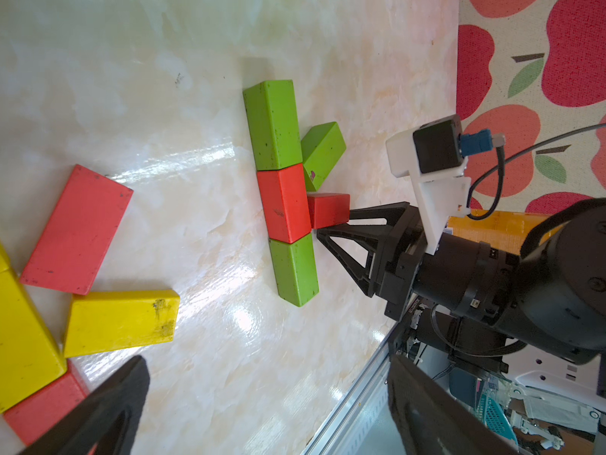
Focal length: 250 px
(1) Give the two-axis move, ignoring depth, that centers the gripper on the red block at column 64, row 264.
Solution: Slide 10.7 centimetres left and 1.0 centimetres up.
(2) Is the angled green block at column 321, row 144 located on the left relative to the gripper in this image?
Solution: No.
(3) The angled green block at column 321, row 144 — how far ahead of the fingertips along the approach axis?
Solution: 17.5 centimetres along the approach axis.
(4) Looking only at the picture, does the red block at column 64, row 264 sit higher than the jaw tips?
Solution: Yes.
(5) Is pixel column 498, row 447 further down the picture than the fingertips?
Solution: Yes.
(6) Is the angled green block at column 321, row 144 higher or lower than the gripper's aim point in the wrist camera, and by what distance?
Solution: Move 4.3 centimetres up.
